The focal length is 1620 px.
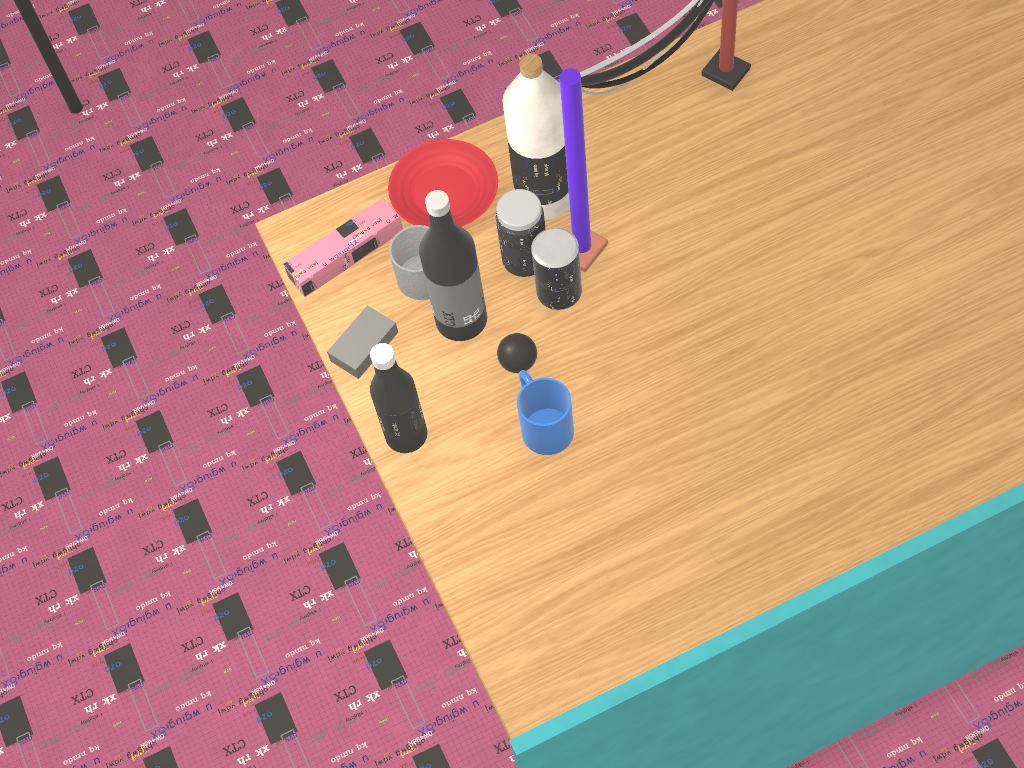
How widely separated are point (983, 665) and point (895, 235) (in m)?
0.801

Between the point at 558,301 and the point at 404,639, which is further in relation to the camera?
the point at 404,639

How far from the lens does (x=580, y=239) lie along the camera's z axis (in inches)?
91.99

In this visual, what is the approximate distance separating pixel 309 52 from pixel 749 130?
1292mm

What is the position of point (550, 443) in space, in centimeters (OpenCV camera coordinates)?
(5.2, 8.1, 220.4)

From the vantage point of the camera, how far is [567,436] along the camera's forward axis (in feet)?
7.267

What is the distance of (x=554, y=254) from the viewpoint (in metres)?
2.244

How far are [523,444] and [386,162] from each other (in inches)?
47.27

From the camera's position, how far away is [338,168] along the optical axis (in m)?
3.290

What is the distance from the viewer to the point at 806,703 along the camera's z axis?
2351 millimetres

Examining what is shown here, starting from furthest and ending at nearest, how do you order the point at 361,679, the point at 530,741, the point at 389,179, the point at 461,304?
the point at 361,679 → the point at 389,179 → the point at 461,304 → the point at 530,741

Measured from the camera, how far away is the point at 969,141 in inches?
95.53

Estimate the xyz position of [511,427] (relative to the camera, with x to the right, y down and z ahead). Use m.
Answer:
(-0.001, 0.061, 2.260)

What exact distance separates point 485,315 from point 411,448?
228 millimetres

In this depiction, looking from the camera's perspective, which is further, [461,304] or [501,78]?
[501,78]

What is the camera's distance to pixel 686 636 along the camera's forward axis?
209.8cm

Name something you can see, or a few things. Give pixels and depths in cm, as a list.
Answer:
- plate (447, 174): 246.6 cm
- jar (519, 229): 226.3 cm

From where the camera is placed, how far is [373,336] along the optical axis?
7.592ft
